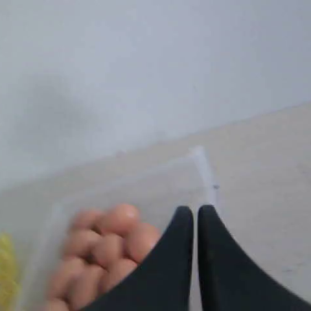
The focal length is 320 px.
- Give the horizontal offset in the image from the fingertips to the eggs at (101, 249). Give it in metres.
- Left: 0.114 metres
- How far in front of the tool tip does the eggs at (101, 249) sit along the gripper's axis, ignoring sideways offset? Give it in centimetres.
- 22.0 centimetres
